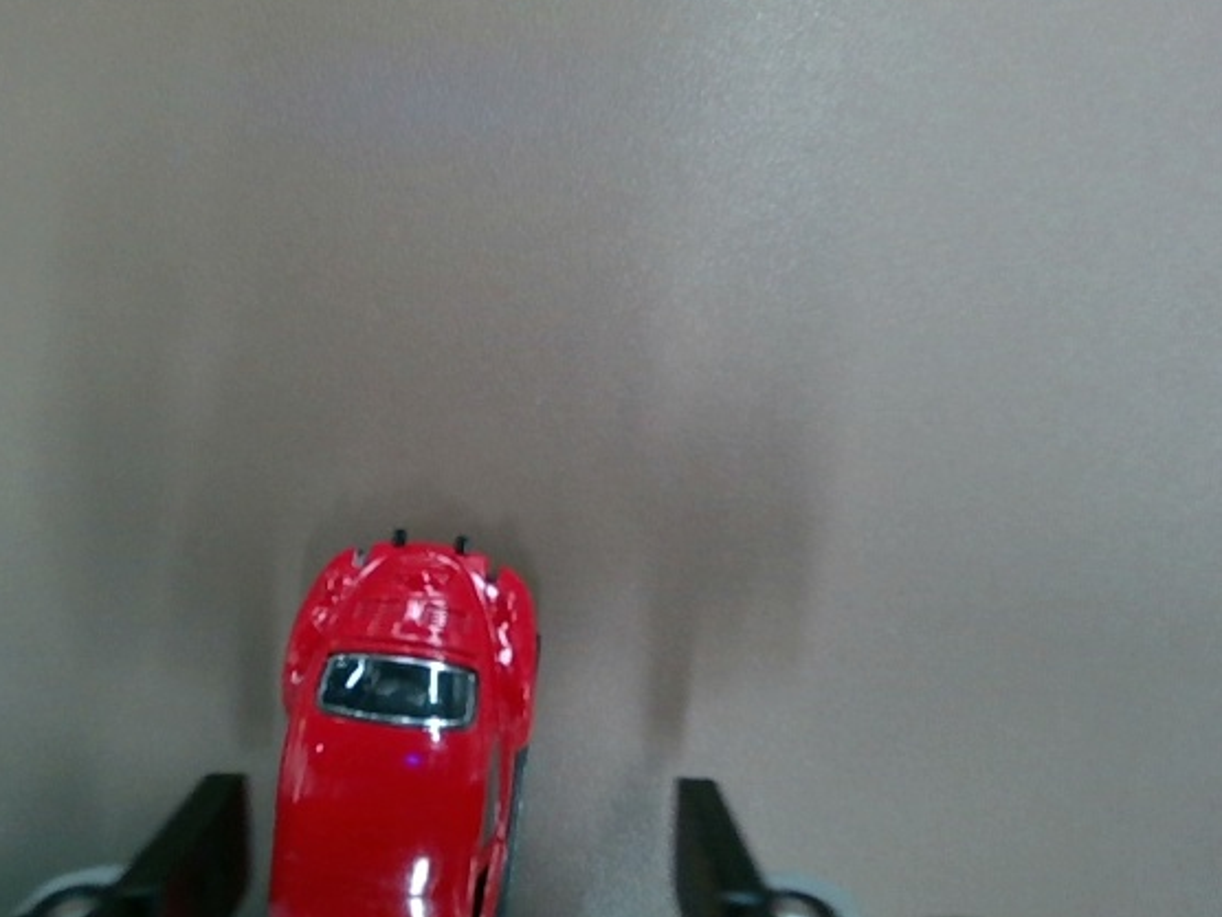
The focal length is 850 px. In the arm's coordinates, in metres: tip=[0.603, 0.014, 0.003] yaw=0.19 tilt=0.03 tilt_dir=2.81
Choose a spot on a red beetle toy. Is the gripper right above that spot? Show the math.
Red beetle toy: pixel (398, 814)
Spot straight below the gripper: (468, 807)
Gap right in the image ≈ -0.006 m
Gap up in the image ≈ 0.017 m
Image right, in the arm's axes = (cos(yaw), sin(yaw)) = (cos(0.19), sin(0.19)) = (0.982, 0.189)
Image up, in the arm's axes = (-sin(yaw), cos(yaw)) = (-0.189, 0.982)
Move = gap right · image right + gap up · image up = -0.006 · (0.982, 0.189) + 0.017 · (-0.189, 0.982) = (-0.009, 0.016) m
Goal = tip + move = (0.603, 0.014) + (-0.009, 0.016) = (0.594, 0.030) m
Length of the move = √((-0.009)² + 0.016²) = 0.018 m
Lined up (within 0.02 m)? 0.018 < 0.02, so yes
